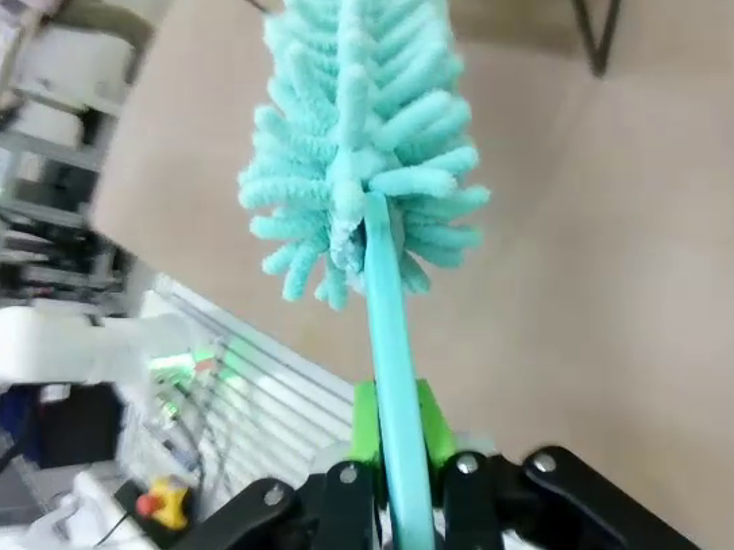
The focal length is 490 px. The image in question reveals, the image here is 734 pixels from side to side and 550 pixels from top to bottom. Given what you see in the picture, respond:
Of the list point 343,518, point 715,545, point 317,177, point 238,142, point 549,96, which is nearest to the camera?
point 343,518

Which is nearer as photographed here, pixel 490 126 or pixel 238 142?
pixel 490 126

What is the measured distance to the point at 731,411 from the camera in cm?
32.0

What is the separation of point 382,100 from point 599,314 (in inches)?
13.35

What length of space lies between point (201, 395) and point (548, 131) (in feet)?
2.14

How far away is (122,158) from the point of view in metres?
0.88

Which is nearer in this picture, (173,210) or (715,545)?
(715,545)

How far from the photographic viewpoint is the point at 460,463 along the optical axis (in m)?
0.10

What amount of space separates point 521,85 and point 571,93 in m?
0.06

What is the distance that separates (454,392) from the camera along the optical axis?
0.48 metres

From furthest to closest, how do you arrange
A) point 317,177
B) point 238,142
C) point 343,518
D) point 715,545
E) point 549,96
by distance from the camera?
point 238,142, point 549,96, point 715,545, point 317,177, point 343,518

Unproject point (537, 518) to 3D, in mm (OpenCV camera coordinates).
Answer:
(37, 53, 93)

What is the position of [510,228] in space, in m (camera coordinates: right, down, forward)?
(0.139, -0.045, 0.461)

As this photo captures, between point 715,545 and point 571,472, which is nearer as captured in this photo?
point 571,472

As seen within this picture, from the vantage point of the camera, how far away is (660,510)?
0.34 m

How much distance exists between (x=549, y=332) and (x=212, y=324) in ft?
1.81

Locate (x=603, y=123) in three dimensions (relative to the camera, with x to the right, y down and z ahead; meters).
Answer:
(0.222, -0.142, 0.410)

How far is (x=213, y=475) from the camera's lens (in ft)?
2.43

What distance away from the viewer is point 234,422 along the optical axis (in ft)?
2.40

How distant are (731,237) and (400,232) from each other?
35.1 cm

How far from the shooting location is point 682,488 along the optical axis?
0.34 metres

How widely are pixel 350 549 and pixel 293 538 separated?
0.76 inches

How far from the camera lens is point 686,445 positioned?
13.44 inches
